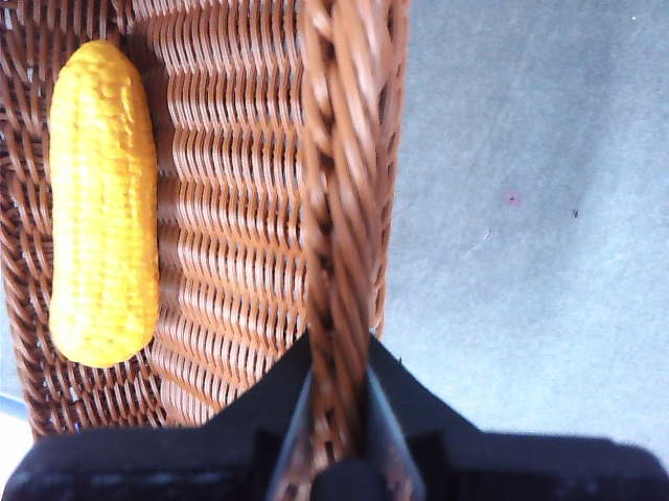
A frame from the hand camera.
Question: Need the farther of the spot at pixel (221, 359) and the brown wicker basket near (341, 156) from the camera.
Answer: I'd go with the spot at pixel (221, 359).

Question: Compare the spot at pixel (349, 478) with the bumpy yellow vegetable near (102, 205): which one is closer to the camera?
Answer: The spot at pixel (349, 478).

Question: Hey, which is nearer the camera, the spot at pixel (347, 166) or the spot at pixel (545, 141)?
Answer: The spot at pixel (347, 166) is in front.

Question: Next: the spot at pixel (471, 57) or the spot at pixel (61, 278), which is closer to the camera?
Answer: The spot at pixel (61, 278) is in front.

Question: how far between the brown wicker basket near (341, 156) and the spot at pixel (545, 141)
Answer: Just about 227 millimetres.

